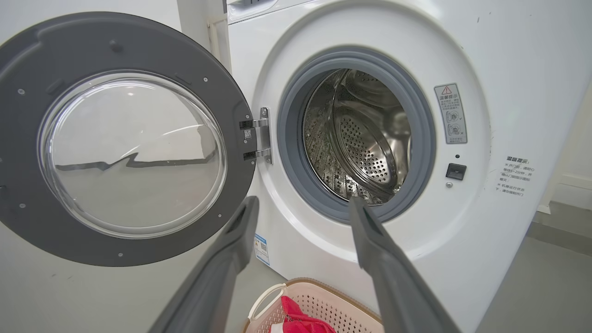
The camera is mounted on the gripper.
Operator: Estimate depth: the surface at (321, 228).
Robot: 55.3 cm.
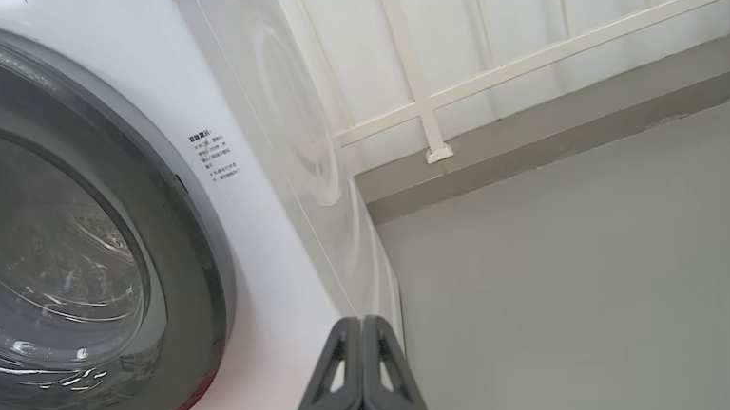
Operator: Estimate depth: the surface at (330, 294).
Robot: 50.6 cm.
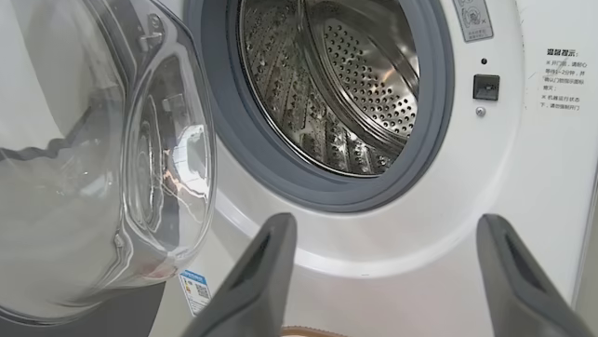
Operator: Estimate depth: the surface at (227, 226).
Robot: 65.6 cm.
